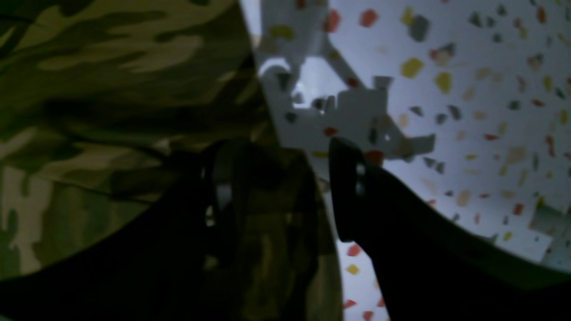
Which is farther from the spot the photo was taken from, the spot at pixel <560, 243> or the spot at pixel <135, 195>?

The spot at pixel <560, 243>.

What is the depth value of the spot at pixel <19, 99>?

Roughly 10.0 centimetres.

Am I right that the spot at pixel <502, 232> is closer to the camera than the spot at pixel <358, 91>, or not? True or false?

False.

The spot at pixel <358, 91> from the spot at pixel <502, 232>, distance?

Roughly 16.5 centimetres.

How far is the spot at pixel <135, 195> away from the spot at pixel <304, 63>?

Roughly 10.0 centimetres.

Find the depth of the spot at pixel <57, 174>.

Roughly 10.7 centimetres.

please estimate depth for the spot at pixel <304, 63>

Roughly 12.5 centimetres.

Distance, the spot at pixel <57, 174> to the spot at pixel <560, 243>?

Roughly 35.1 centimetres.

